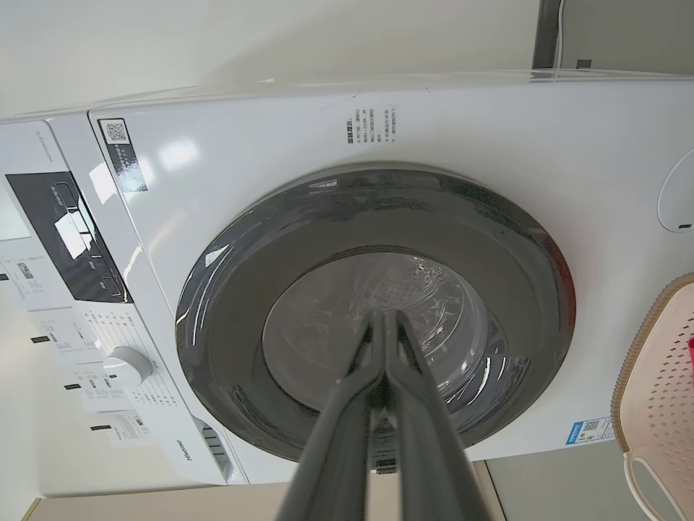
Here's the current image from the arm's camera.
Q1. What is the true 3D distance from pixel (x=444, y=84) to pixel (x=316, y=134) (mm)? Number only.
A1. 138

Q2. How far into the scene is pixel (x=622, y=490), counting from the camera (mm)? Number only.
A2. 645

Q3. Report the depth value at pixel (x=116, y=257). (in mm) Number only.
A3. 458

Q4. If I'm looking through this camera, how far away is pixel (x=387, y=151) (mm)? Number only.
A4. 379

Q5. Roughly how far is pixel (x=622, y=490) from pixel (x=387, y=151) in the actual scene (mm)? Number only.
A5. 849

Q6. Can you tell how far pixel (x=444, y=84) is from the camera (mm)? Number only.
A6. 360

Q7. Depth of pixel (x=35, y=459) from the viewer (mm)? Number only.
A7. 1428

